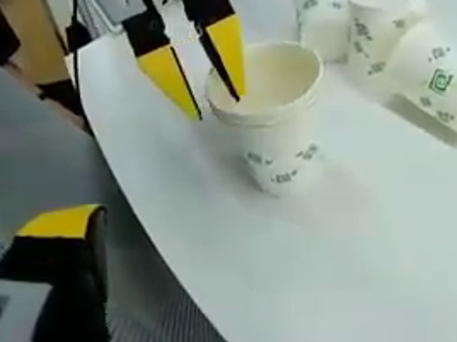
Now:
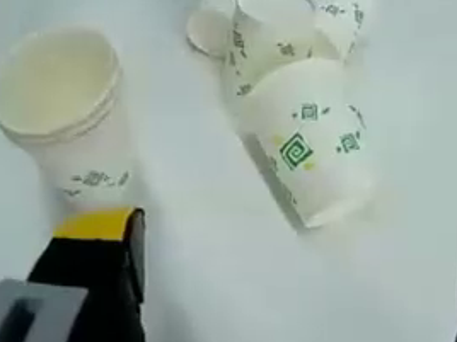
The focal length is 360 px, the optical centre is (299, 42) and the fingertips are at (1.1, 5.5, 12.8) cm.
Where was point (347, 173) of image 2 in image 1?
out of view
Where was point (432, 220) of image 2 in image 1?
out of view
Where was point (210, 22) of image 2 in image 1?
[324, 32]
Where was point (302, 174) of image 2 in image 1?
[451, 94]
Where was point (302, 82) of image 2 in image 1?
[425, 37]
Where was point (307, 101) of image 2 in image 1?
[434, 46]
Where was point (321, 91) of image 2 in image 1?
[439, 38]
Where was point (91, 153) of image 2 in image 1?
[313, 125]
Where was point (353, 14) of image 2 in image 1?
out of view
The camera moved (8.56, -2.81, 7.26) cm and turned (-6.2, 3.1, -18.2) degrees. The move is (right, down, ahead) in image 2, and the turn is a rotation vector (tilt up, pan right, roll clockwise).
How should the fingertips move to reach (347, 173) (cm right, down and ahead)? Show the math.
Match in image 1: out of view, so can't triangulate
Depth ≈ 18.3 cm
Right of the camera ≈ 2.6 cm
Down from the camera ≈ 7.0 cm
From the fingertips = (right, down, depth) − fingertips = (2.6, 7.0, 18.3) − (1.1, 5.5, 12.8) = (1.5, 1.5, 5.5) cm
Between the fingers? no
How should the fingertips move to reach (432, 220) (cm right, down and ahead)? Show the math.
Match in image 1: out of view, so can't triangulate
Depth ≈ 21.6 cm
Right of the camera ≈ 9.2 cm
Down from the camera ≈ 12.4 cm
From the fingertips = (right, down, depth) − fingertips = (9.2, 12.4, 21.6) − (1.1, 5.5, 12.8) = (8.1, 6.9, 8.8) cm
Between the fingers? no
